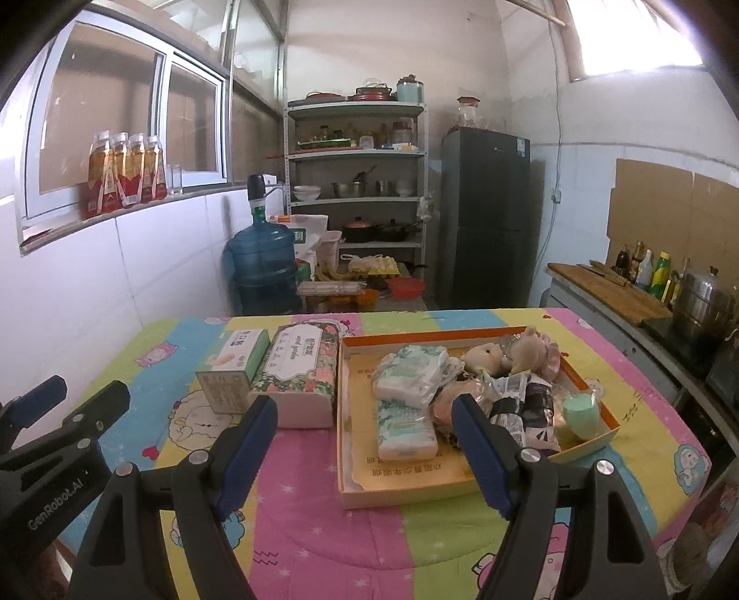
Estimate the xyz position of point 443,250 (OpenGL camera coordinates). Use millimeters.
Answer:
(608, 569, -2128)

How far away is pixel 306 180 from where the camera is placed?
6.743 ft

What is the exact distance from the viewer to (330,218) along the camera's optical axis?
2153 millimetres

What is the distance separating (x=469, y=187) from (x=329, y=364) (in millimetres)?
1822

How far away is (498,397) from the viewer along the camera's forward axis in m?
0.255

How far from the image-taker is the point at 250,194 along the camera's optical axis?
0.929m

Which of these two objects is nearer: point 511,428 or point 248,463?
point 248,463

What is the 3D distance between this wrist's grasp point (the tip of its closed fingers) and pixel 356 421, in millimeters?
177

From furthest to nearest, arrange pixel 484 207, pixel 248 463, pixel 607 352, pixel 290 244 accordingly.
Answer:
pixel 484 207
pixel 290 244
pixel 607 352
pixel 248 463

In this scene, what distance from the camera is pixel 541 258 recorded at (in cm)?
187.0

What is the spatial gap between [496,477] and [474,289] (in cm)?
210.4

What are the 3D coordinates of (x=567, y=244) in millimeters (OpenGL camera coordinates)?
(1387, 543, -1538)

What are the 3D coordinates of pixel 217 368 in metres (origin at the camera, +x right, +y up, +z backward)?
(-0.160, -0.049, -0.272)

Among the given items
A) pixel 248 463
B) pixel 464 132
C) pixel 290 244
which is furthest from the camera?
pixel 464 132

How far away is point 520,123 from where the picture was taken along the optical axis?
171.0cm

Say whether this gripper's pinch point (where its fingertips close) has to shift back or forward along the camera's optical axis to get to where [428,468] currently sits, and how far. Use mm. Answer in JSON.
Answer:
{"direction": "forward", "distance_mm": 106}

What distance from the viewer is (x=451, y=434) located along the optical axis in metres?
0.255

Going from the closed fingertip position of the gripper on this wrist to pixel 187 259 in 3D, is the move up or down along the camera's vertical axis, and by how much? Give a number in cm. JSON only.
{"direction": "up", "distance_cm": 23.0}

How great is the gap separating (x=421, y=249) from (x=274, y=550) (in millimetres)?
2061

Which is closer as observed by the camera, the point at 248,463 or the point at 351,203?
the point at 248,463

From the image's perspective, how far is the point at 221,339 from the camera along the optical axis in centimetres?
32.5

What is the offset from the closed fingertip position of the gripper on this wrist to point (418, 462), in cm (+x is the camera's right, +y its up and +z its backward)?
(4.8, -9.5, -11.2)

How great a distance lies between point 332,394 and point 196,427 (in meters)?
0.176

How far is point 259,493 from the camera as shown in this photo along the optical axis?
0.211m

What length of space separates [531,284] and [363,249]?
140.4cm

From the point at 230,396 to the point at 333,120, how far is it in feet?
7.575

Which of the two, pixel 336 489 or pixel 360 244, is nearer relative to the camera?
pixel 336 489
